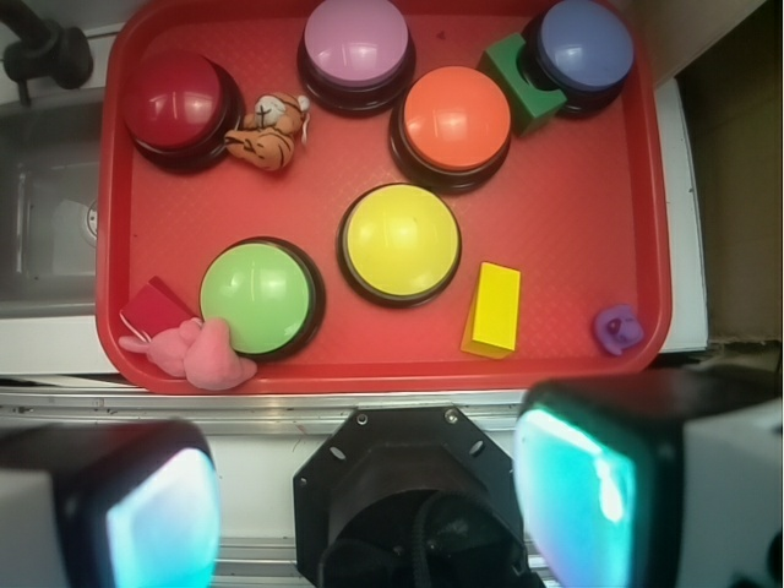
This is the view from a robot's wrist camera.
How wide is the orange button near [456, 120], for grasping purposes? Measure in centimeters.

7 centimeters.

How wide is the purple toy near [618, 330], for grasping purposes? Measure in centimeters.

3 centimeters.

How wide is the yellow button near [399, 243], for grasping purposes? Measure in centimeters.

8 centimeters.

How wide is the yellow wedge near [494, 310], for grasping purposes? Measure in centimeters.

3 centimeters.

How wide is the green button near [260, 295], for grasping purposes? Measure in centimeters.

7 centimeters.

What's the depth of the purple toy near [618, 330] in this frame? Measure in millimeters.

279 millimeters.

